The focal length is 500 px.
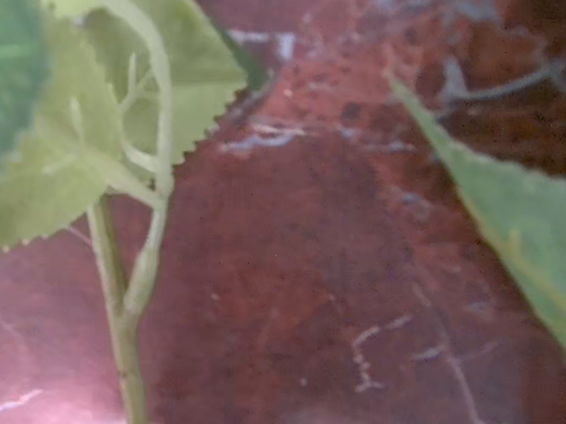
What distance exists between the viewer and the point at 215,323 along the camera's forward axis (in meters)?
0.10

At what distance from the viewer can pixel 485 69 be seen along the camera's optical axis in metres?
0.10

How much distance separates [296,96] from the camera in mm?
100

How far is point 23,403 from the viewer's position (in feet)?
0.34

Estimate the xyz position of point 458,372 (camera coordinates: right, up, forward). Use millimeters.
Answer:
(30, -28, 110)

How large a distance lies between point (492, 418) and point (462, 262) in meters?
0.03

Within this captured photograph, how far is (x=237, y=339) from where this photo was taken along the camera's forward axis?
0.11m

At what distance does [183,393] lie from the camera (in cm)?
10.7

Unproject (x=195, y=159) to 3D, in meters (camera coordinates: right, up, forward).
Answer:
(-0.018, 0.010, 0.100)

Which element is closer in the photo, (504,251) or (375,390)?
(504,251)

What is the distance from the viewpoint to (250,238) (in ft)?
0.34

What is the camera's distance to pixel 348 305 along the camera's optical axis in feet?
0.35

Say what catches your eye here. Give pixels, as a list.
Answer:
- thin leafy green stem (124, 320)

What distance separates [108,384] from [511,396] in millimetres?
77

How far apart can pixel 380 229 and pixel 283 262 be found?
1.9cm

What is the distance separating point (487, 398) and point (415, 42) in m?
0.06
